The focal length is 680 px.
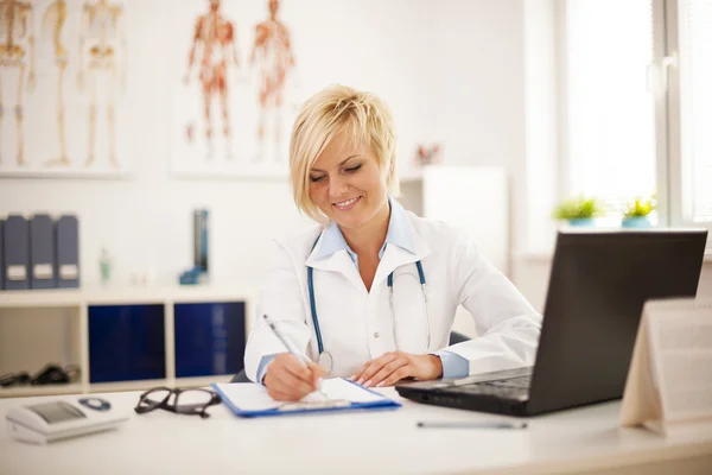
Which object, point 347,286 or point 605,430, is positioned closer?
point 605,430

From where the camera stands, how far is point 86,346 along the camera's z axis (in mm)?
3104

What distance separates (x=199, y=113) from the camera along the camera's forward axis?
3.77 metres

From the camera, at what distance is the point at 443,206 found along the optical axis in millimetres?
3516

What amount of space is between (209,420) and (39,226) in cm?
238

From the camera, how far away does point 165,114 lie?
3707 mm

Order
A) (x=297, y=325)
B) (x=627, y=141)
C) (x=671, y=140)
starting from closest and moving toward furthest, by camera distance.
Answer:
1. (x=297, y=325)
2. (x=671, y=140)
3. (x=627, y=141)

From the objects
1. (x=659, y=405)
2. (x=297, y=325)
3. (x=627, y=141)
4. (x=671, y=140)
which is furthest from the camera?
(x=627, y=141)

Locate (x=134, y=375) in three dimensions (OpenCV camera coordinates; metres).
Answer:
(-1.05, 0.66, 3.22)

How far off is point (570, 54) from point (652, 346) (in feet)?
9.82

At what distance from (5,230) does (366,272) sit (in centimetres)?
206

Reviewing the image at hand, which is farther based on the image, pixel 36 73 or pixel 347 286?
pixel 36 73

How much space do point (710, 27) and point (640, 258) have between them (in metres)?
2.06

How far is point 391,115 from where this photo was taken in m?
1.82

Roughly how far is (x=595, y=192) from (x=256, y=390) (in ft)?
8.81

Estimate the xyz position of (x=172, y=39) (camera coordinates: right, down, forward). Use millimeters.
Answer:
(-1010, -1088, 3721)

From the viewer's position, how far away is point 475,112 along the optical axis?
13.0 ft

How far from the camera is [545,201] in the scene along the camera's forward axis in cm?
368

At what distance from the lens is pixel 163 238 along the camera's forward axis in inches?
145

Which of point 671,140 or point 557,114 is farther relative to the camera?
point 557,114

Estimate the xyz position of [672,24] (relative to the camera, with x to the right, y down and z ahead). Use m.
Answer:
(1.32, -0.89, 2.81)

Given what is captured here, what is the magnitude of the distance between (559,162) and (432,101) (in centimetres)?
94

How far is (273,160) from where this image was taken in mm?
3895
